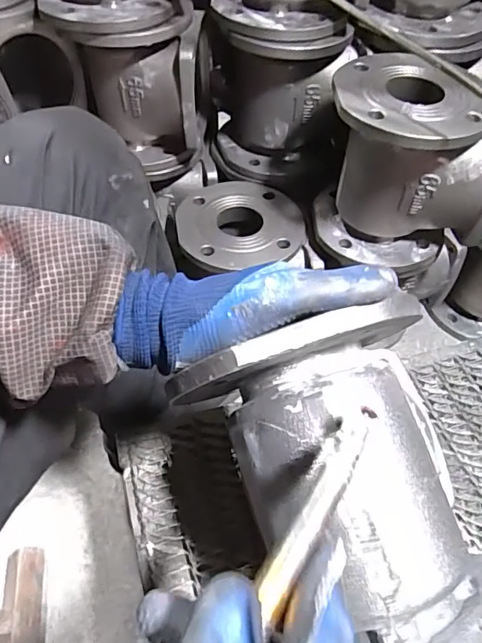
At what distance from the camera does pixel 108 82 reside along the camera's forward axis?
26.49 inches

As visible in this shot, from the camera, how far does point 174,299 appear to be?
280 millimetres

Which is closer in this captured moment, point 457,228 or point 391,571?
point 391,571

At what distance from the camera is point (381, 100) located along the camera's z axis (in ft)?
1.69

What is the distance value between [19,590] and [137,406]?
0.24 metres

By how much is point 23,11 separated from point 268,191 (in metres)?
0.39

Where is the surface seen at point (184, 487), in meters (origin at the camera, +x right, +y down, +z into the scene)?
(-0.051, 0.151, 0.465)

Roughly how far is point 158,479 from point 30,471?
119 mm

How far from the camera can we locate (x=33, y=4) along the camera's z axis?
0.64 metres

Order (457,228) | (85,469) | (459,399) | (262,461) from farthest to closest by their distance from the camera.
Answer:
(85,469) → (457,228) → (459,399) → (262,461)

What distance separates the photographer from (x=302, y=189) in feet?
2.36

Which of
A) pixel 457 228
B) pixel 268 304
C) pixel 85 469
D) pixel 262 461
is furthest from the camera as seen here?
pixel 85 469

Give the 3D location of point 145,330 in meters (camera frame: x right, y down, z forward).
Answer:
(-0.053, 0.005, 0.282)

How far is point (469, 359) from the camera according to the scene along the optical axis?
1.807 ft

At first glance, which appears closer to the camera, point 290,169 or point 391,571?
point 391,571

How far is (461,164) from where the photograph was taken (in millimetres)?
535

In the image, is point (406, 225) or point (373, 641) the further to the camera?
point (406, 225)

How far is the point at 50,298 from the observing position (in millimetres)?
267

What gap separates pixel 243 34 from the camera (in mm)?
594

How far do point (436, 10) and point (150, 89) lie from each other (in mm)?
370

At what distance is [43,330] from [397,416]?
0.678ft

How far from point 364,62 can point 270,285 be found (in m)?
0.43

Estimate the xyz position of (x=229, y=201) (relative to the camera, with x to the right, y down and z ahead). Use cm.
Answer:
(-1.6, -17.2, 71.7)
